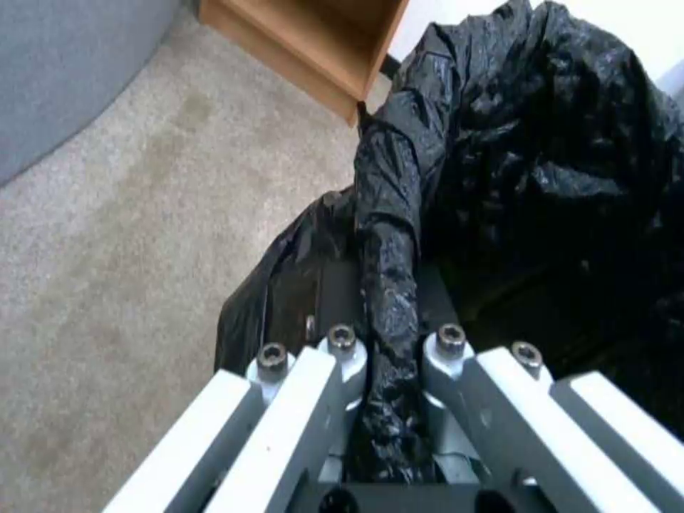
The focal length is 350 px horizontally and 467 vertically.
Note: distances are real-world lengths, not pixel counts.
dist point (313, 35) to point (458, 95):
78.3 cm.
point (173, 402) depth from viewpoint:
39.1 cm.
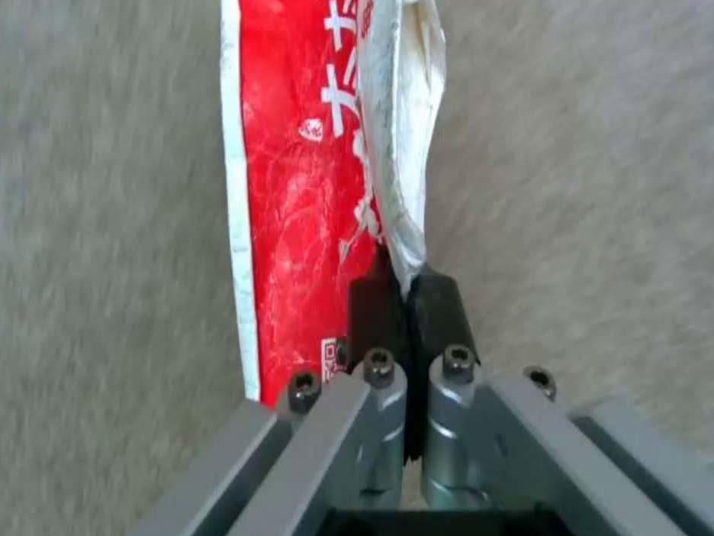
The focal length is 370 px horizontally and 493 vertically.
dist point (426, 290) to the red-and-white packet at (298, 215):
6.8 cm.
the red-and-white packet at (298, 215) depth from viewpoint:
16.4 cm.
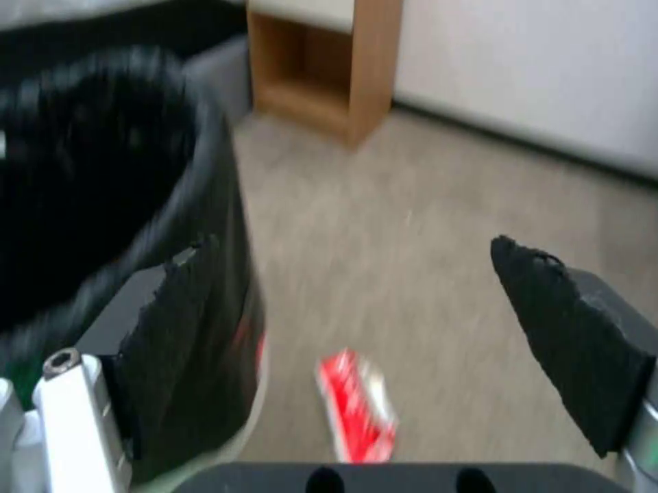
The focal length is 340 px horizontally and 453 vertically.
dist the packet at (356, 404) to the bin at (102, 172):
40.5 cm.
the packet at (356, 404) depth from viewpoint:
51.6 cm.
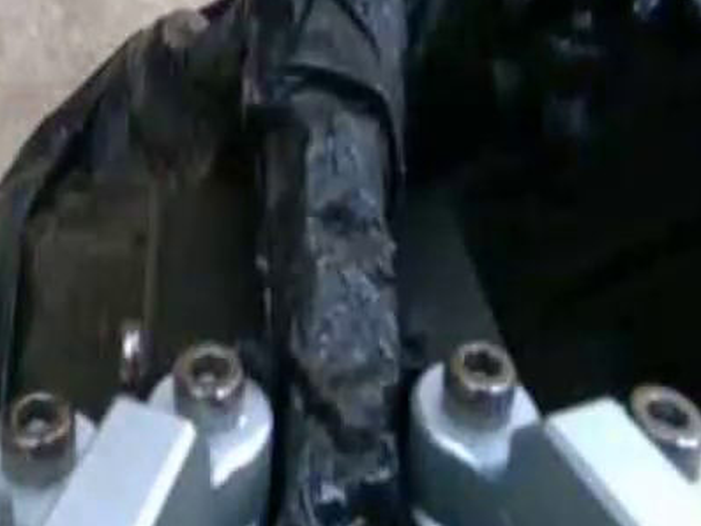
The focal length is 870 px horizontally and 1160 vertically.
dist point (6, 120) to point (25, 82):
2.3 cm.
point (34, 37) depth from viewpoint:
42.4 cm.
